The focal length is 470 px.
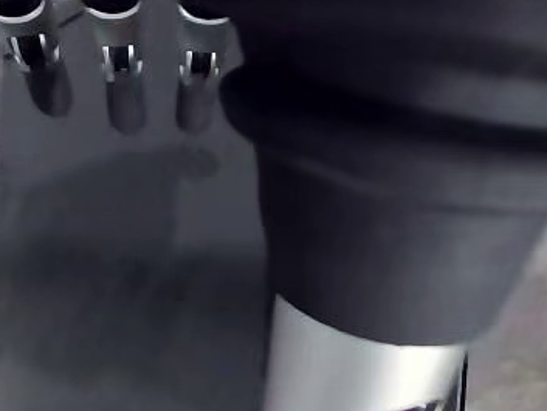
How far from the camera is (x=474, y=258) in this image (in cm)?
7.0

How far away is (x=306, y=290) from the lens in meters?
0.08

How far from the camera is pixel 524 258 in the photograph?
0.07 meters

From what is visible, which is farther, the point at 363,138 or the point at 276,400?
the point at 276,400

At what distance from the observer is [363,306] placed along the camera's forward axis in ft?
0.26

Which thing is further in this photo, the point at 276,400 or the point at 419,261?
the point at 276,400

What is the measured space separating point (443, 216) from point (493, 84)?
0.059 ft

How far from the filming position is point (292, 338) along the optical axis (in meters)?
0.09

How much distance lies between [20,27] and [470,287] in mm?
122

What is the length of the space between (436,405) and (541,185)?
0.05m

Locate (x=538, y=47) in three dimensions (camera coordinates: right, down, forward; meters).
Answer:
(0.027, -0.017, 0.052)

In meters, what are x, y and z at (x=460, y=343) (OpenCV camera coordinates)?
(0.030, 0.023, 0.082)

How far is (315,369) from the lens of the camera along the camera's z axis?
86 millimetres

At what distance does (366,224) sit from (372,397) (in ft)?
0.11

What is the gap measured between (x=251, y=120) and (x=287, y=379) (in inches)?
2.05

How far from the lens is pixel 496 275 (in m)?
0.07

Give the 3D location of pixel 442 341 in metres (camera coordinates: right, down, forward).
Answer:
(0.026, 0.021, 0.079)

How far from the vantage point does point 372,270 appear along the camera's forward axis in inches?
2.91

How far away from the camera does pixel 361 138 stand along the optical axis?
0.200 feet
